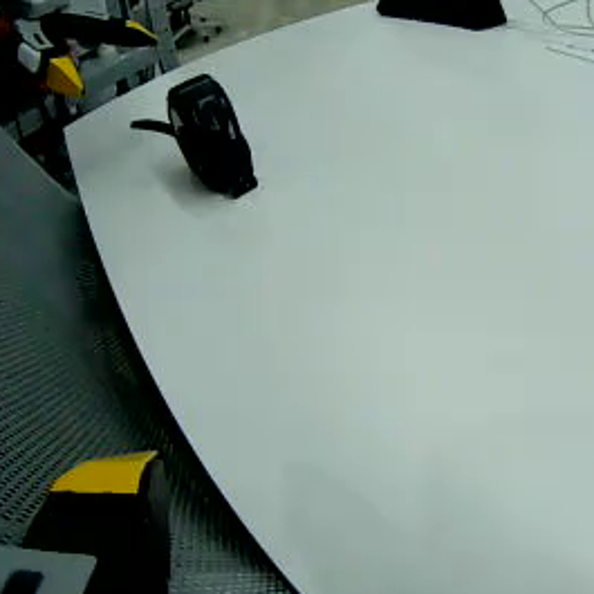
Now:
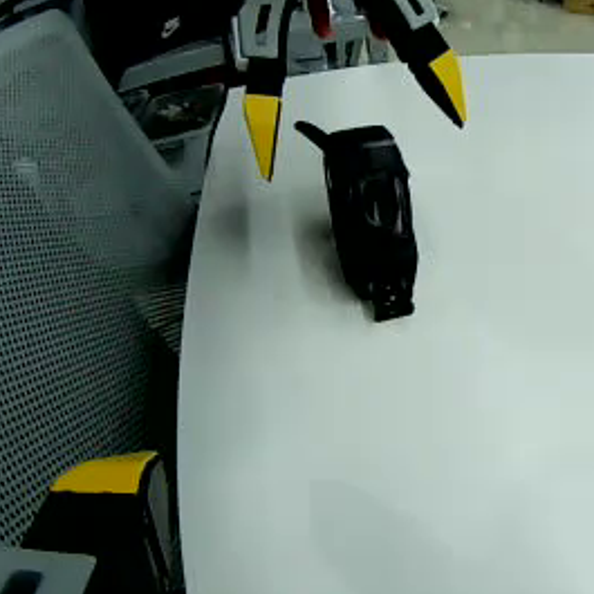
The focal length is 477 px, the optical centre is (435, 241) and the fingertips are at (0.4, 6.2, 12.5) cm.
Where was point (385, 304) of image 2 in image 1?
[237, 185]
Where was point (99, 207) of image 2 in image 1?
[14, 217]
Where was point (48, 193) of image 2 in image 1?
out of view
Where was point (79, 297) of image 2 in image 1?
[22, 294]
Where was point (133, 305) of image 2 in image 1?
[65, 292]
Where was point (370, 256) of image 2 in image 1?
[218, 154]
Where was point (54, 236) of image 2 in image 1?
out of view
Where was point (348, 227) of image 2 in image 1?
[196, 144]
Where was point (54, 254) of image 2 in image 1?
out of view
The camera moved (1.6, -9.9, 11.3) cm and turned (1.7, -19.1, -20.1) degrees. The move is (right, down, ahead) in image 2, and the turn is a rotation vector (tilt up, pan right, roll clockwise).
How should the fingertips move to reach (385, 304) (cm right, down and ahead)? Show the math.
Match in image 1: (237, 185)
Lens distortion: too large to triangulate
Depth ≈ 27.6 cm
Right of the camera = (x − centre x) × depth / focal length = (385 − 435) × 27.6 / 477 = -2.9 cm
Down from the camera = (y − centre y) × depth / focal length = (304 − 241) × 27.6 / 477 = 3.6 cm
Offset = (right, down, depth) − fingertips = (-2.9, 3.6, 27.6) − (0.4, 6.2, 12.5) = (-3.3, -2.6, 15.1) cm
Would the fingertips close on that exact spot? no
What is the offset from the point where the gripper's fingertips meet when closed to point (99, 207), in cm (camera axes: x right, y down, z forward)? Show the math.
Match in image 1: (14, 217)
Lens distortion: too large to triangulate
Depth ≈ 24.6 cm
Right of the camera ≈ -21.1 cm
Down from the camera ≈ -2.2 cm
Offset = (right, down, depth) − fingertips = (-21.1, -2.2, 24.6) − (0.4, 6.2, 12.5) = (-21.5, -8.4, 12.1) cm
Would the fingertips close on that exact spot? no
